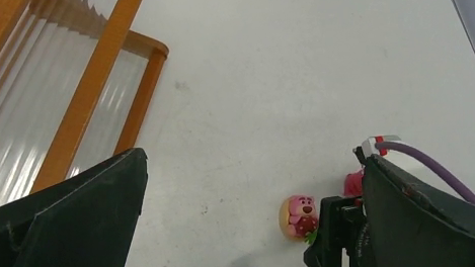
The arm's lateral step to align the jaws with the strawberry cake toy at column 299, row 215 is 5 cm to the right.
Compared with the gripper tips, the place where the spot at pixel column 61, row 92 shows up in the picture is higher.
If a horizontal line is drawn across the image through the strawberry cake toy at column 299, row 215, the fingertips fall above it.
